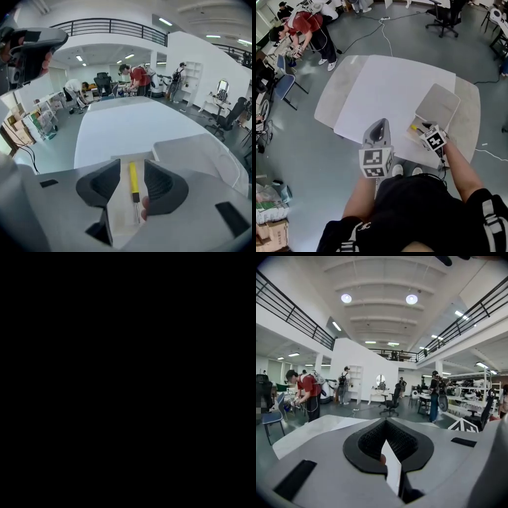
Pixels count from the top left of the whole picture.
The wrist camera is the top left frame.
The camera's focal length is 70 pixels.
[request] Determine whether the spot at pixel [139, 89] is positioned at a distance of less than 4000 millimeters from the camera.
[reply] Yes.
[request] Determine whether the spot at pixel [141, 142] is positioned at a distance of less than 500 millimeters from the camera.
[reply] Yes.
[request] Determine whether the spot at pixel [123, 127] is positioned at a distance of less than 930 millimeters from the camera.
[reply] Yes.
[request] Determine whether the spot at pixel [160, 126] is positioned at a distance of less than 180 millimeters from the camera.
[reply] No.
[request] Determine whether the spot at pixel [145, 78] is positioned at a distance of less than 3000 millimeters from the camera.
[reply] Yes.
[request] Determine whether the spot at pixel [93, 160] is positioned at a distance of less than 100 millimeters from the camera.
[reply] No.
